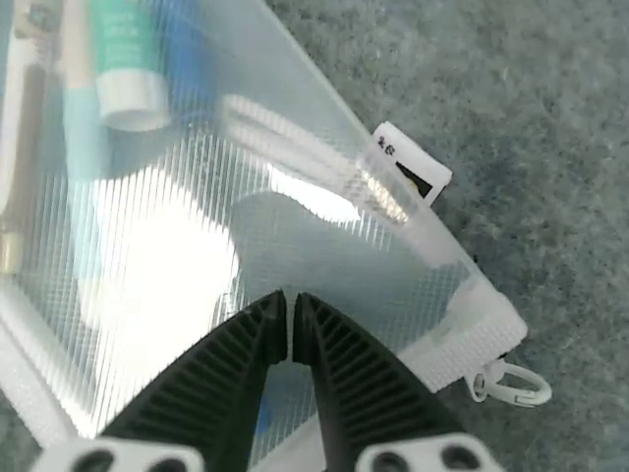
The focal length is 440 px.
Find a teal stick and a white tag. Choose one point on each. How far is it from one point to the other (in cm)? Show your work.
Teal stick: at (123, 49), depth ≈ 13.6 cm
White tag: at (413, 168), depth ≈ 16.1 cm
Difference in the image plane ≈ 10.0 cm
Depth difference = 16.1 - 13.6 = 2.5 cm
Total distance = √(difference in the image plane² + depth difference²) = √(10.0² + 2.5²) = 10.3 cm
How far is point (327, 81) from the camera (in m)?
0.163
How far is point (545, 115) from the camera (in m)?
0.170
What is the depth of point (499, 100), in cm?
16.8
